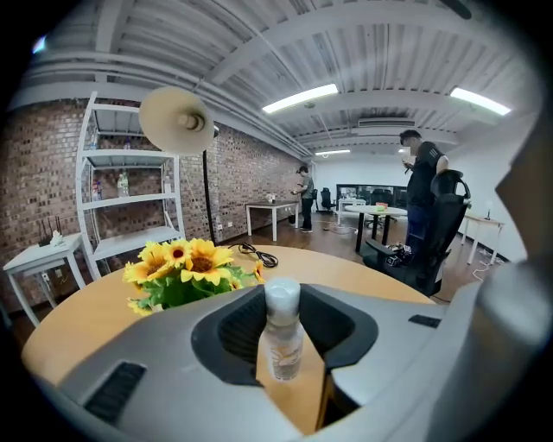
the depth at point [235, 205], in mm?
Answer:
2641
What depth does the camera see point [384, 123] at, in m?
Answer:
2.185
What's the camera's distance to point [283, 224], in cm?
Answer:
388.5
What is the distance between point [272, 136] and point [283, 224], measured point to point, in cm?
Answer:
264.7
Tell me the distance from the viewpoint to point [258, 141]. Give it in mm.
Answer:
3049
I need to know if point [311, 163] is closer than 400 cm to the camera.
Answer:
No
